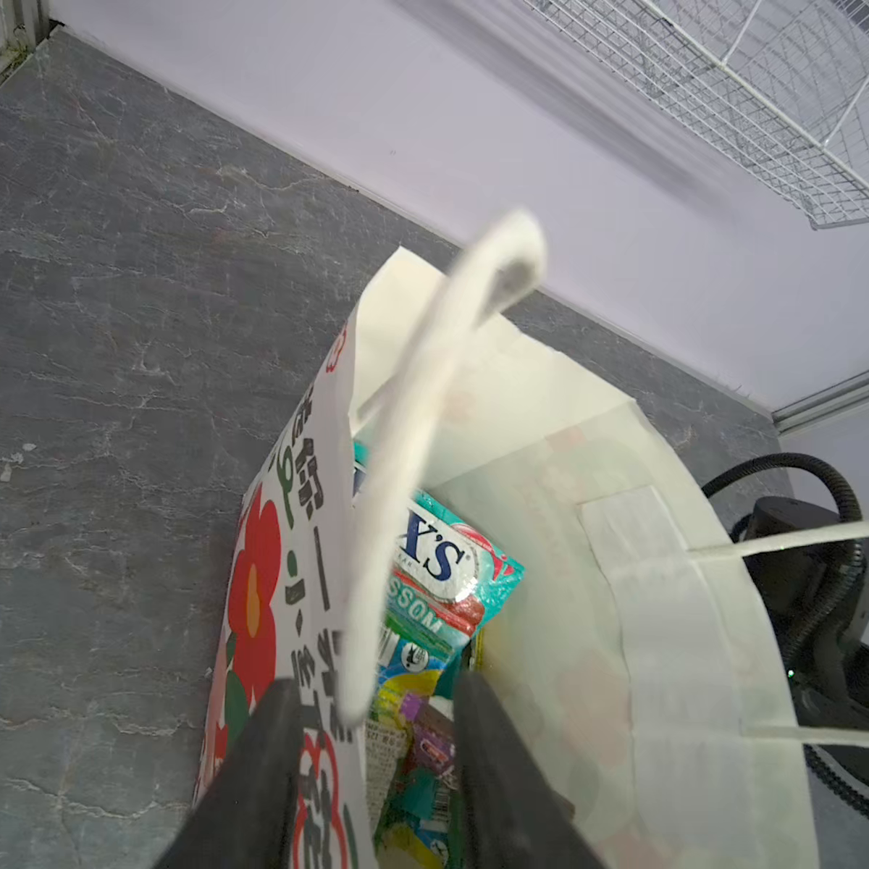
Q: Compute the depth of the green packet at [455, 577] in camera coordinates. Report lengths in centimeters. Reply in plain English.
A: Maybe 27.3 cm.
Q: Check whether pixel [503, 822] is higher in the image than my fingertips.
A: No.
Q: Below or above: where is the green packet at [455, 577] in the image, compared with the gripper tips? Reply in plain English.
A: In the image, the green packet at [455, 577] is above the gripper tips.
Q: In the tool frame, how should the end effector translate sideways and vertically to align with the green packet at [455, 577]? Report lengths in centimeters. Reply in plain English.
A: You'd move 5.0 cm to the right and 10.4 cm down.
